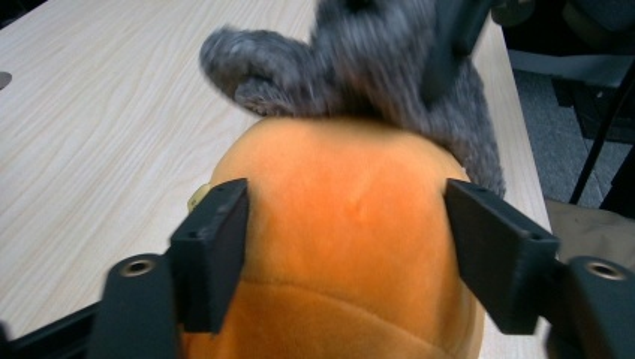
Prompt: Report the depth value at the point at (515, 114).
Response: 26.5 cm.

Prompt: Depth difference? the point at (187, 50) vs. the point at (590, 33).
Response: 9.4 cm.

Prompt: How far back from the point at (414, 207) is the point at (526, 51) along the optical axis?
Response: 104.4 cm.

